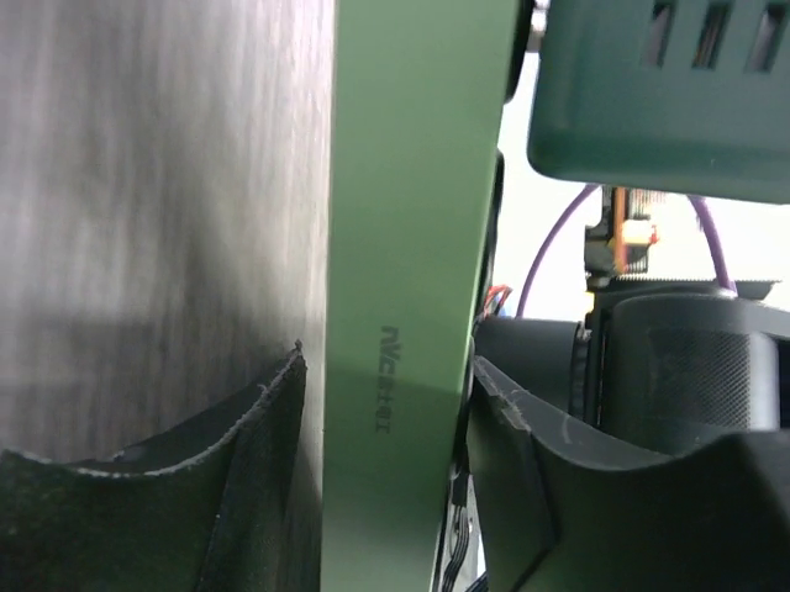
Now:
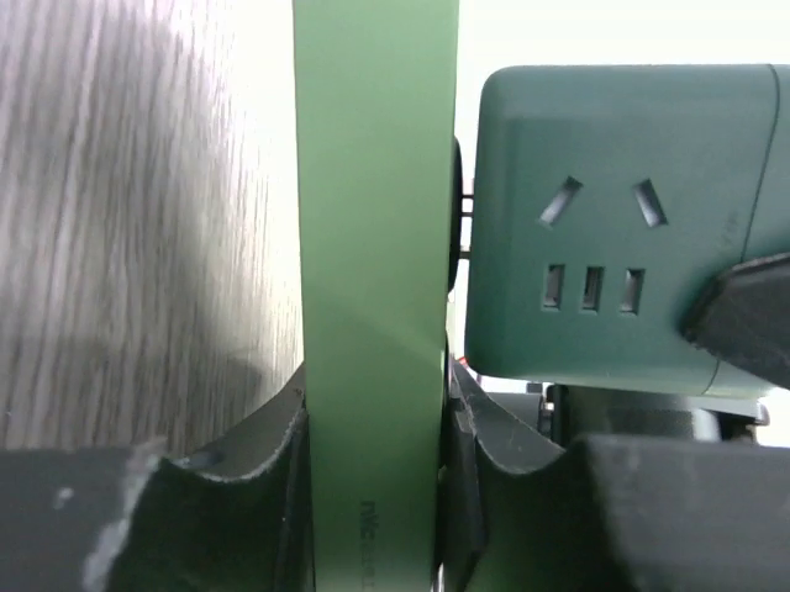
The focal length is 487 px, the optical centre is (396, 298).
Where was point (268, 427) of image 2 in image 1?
on the gripper
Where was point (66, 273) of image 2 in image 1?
[45, 110]
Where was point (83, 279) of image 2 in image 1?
[65, 121]
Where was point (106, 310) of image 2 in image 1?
[93, 159]
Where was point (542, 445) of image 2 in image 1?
on the gripper
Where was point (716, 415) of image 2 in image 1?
[773, 343]
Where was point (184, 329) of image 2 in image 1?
[182, 198]
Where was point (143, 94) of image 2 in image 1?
out of view
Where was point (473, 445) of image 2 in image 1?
on the gripper
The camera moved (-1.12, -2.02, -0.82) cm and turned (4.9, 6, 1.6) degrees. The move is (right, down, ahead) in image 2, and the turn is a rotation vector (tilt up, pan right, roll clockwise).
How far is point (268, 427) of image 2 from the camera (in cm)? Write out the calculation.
Same point in image 1: it moves with the camera, so can't triangulate
Estimated depth ≈ 8.9 cm
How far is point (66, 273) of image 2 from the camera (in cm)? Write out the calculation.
Same point in image 1: (45, 110)
Lens distortion: small
Without the rotation = (45, 110) rotated by (-4.9, -6, -1.6) degrees = (-32, 154)
Shift in y = 154 − 273 = -119 px
Pixels from centre = 154 − 298 = -144 px
Depth = (focal length × move down − pixels from centre × move ahead) / shift = (487 × (-2.02) − (-144) × (-0.82)) / (-119) = (-983.74 − 118.08) / (-119) = -1101.82 / (-119) = 9.3 cm
